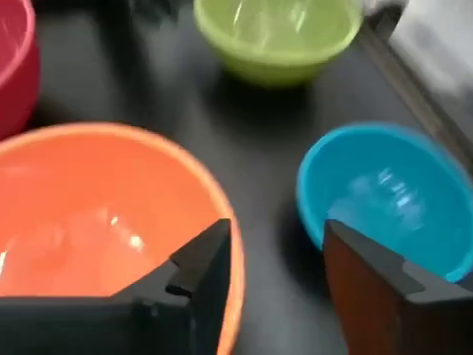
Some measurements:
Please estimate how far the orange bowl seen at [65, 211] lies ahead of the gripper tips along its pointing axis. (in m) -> About 0.180 m
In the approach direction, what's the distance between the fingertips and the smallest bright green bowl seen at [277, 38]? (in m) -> About 0.430 m
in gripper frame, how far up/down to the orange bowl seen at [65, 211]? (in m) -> Down: 0.082 m
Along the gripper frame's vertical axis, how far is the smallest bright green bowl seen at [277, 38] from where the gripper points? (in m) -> Up: 0.084 m
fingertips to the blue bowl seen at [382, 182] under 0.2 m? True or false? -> False
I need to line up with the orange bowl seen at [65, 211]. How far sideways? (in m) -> Left: 0.182 m
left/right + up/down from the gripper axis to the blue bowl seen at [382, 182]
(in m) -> Right: 0.143 m / down: 0.071 m
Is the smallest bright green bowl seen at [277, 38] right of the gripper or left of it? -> Right
